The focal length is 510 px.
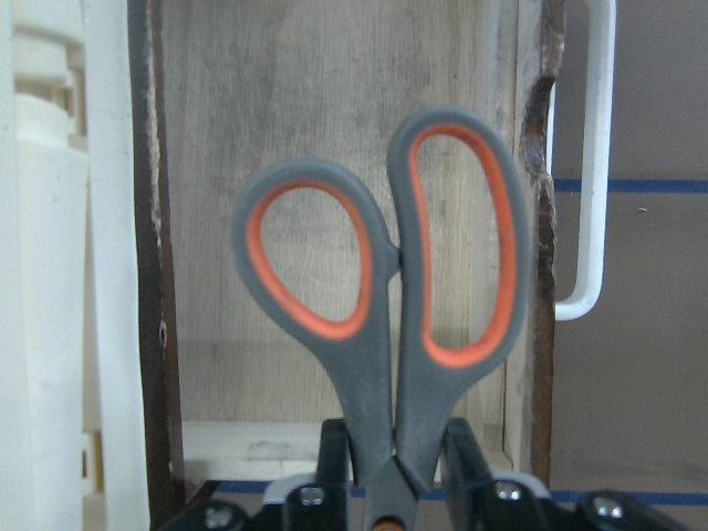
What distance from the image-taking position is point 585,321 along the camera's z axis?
1.315 feet

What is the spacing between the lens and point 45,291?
15.3 cm

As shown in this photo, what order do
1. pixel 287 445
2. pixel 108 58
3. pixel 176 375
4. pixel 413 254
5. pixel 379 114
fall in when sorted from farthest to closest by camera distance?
pixel 379 114 > pixel 287 445 > pixel 176 375 > pixel 108 58 > pixel 413 254

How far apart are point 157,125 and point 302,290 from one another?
119mm

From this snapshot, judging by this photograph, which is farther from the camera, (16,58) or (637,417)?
(637,417)

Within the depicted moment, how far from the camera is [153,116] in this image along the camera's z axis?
0.644 feet

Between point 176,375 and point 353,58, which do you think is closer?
point 176,375

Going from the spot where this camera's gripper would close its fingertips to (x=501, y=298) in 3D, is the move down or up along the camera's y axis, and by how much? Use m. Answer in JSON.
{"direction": "up", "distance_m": 0.049}

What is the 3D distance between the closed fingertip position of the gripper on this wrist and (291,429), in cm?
12.8

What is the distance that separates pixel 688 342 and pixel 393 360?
1.086 feet

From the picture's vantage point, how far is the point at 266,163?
0.279 meters

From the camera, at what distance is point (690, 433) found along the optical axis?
0.400 m

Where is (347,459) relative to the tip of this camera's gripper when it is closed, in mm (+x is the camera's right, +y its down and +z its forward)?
(-14, -5, -20)

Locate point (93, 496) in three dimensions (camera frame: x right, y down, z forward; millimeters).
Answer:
(-90, 78, 175)

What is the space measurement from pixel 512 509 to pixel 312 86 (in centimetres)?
23.2

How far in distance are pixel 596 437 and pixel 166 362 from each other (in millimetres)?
347

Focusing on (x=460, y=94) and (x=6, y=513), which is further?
(x=460, y=94)

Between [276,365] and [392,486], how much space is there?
0.147m

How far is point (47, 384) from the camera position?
0.153 metres

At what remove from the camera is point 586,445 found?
40.6cm

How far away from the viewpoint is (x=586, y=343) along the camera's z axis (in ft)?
1.318

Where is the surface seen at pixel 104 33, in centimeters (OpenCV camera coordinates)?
(-8.7, -8.1, 17.6)

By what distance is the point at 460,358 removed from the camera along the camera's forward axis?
14.3 cm

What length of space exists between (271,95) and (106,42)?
0.356ft

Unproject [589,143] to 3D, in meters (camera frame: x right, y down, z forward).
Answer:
(0.114, -0.061, 0.250)

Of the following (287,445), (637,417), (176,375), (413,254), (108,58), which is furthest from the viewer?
(637,417)

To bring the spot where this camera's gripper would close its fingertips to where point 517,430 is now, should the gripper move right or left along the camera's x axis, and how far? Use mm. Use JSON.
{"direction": "right", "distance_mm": 61}
